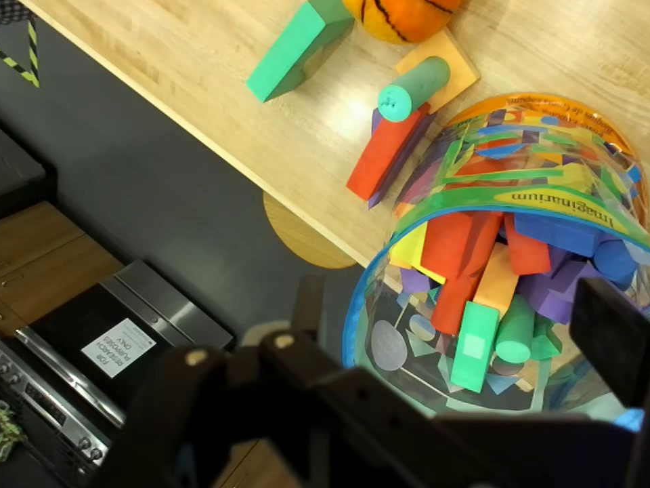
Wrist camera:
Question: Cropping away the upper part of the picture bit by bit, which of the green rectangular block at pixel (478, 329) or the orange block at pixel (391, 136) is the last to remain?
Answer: The green rectangular block.

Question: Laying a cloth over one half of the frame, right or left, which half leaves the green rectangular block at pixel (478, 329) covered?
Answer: Right.

